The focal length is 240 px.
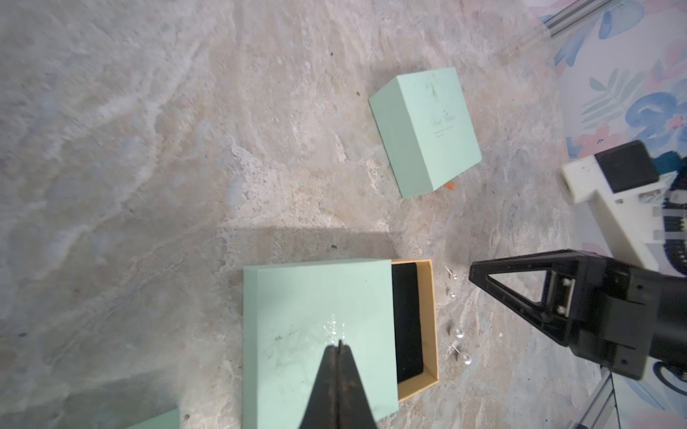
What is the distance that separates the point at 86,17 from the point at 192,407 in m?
0.20

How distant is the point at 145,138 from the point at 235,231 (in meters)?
0.07

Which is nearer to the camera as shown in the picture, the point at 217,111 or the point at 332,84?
the point at 217,111

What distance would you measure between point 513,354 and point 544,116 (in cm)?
42.6

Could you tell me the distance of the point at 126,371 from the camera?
11.7cm

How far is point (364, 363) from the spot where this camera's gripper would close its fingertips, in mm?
63

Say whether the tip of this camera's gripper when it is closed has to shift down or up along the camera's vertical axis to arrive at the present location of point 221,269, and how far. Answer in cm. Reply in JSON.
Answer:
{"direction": "up", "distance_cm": 2.2}

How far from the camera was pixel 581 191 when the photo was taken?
0.618 feet

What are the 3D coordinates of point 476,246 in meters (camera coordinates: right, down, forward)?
(0.169, 0.033, 0.293)

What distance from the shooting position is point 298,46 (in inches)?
7.40

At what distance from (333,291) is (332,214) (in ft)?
0.21

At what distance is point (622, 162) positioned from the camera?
6.96 inches

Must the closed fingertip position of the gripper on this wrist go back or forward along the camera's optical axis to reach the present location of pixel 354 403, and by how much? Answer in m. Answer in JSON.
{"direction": "back", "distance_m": 0.030}

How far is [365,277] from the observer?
0.15m

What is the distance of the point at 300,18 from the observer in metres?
0.19

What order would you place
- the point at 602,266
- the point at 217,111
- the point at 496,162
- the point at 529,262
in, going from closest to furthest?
the point at 217,111 → the point at 602,266 → the point at 529,262 → the point at 496,162

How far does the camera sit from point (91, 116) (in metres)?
0.12

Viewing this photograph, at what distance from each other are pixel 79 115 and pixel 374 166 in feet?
0.62

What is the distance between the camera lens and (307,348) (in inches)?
5.10

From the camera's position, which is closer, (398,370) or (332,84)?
(398,370)

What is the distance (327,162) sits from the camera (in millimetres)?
191

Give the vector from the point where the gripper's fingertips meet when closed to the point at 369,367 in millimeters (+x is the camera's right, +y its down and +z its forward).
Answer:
(19, 36, 53)

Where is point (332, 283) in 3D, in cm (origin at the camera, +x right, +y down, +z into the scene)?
(-0.3, 3.6, 14.1)

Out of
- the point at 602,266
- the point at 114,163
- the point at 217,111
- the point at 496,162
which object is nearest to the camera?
the point at 114,163

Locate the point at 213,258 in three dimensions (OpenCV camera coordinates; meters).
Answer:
(-0.073, 0.022, 0.141)

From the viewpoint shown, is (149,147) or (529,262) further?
(529,262)

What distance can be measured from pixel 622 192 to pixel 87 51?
1.132 ft
